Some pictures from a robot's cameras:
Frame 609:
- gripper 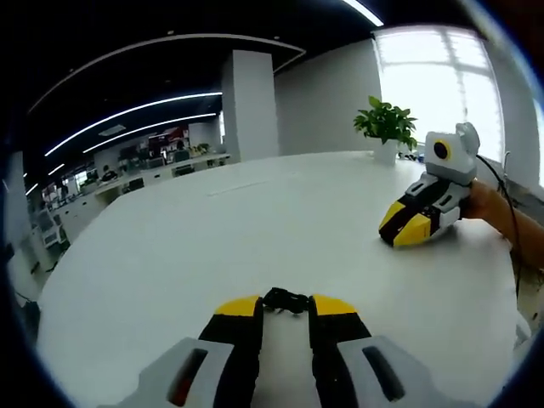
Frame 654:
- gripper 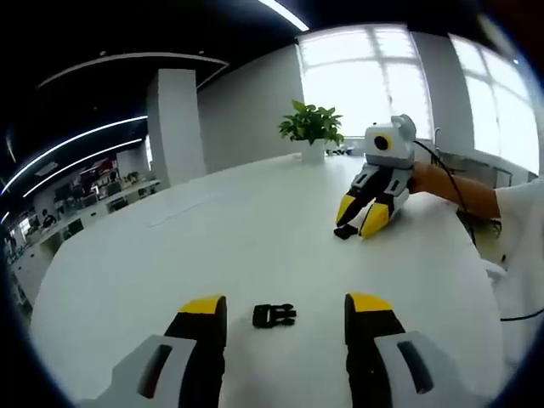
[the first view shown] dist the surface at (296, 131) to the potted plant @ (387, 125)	2855 mm.
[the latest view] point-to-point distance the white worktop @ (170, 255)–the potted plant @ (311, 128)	906 mm.
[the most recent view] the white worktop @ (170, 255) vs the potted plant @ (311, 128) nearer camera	The white worktop.
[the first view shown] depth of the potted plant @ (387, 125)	713 mm.
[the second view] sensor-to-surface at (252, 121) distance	2704 mm.
